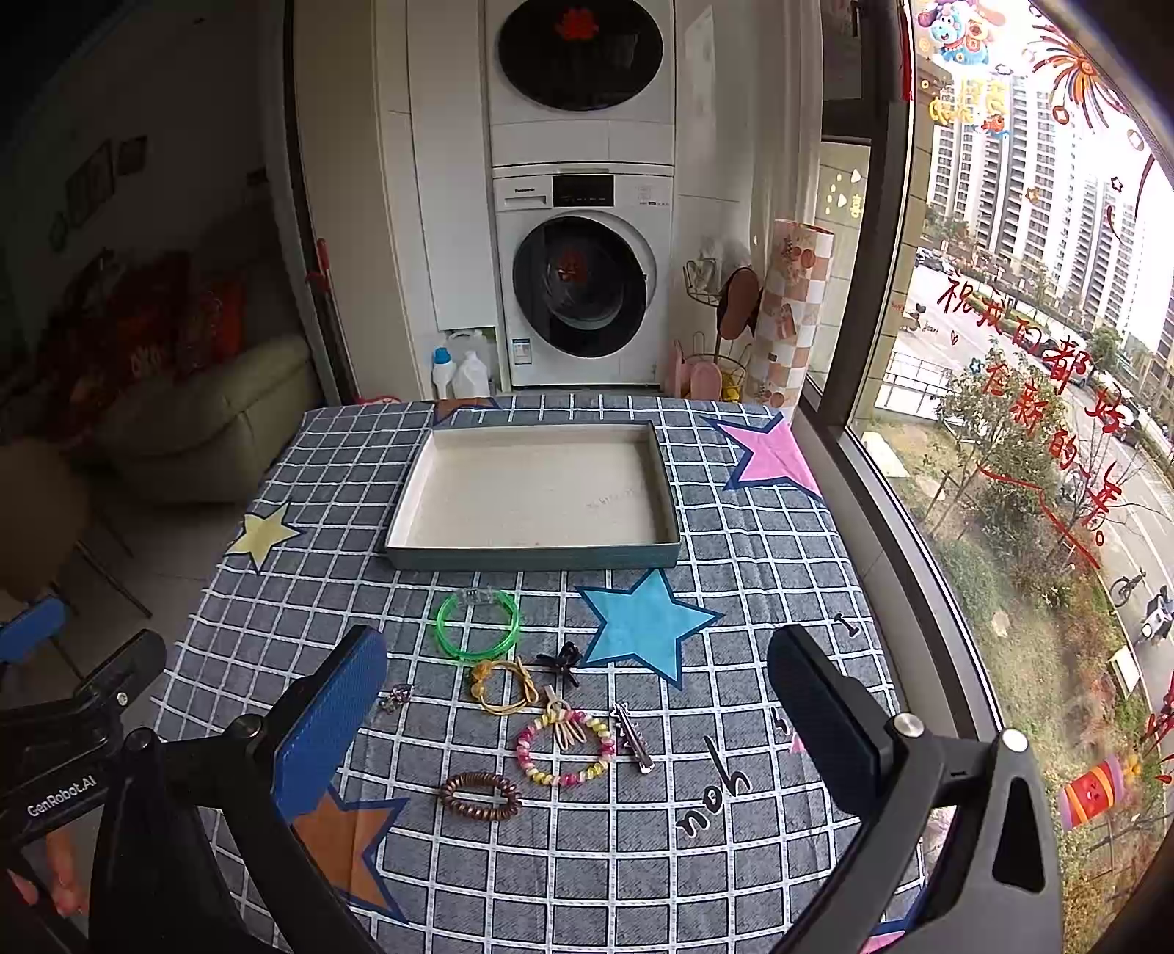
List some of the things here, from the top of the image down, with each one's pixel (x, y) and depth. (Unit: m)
- white washing machine: [584, 258]; 1.282 m
- white plastic bottle: [444, 370]; 1.532 m
- white plastic bottle: [471, 379]; 1.534 m
- beige sofa: [213, 434]; 0.989 m
- shallow rectangular box: [569, 495]; 0.515 m
- black claw clip: [569, 655]; 0.361 m
- yellow hair tie: [483, 670]; 0.353 m
- silver hair clip: [632, 737]; 0.311 m
- beaded bracelet: [607, 751]; 0.306 m
- beaded bracelet: [447, 792]; 0.275 m

